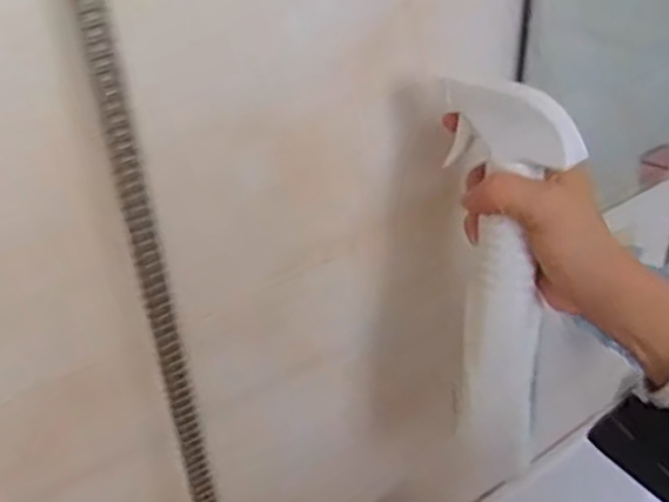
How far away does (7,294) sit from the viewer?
0.376 meters

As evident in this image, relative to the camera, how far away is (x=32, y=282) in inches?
14.90

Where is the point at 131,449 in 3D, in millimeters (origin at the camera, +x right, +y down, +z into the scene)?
(-124, 123, 450)

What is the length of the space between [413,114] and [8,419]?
29.5cm

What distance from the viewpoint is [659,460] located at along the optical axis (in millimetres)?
378

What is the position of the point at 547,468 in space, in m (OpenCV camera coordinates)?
(0.222, 0.228, 0.749)

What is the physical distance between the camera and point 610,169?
117.5cm

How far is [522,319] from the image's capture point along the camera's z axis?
41.0 centimetres

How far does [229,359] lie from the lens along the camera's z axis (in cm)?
48.3

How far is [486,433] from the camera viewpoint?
44.2 centimetres

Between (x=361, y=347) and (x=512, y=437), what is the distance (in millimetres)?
147

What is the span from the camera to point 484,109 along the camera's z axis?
1.269ft

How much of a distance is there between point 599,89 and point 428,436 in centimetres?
74.3

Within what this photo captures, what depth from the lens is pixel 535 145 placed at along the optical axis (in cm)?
37.3

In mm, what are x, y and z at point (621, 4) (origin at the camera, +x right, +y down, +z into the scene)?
(419, -356, 1078)
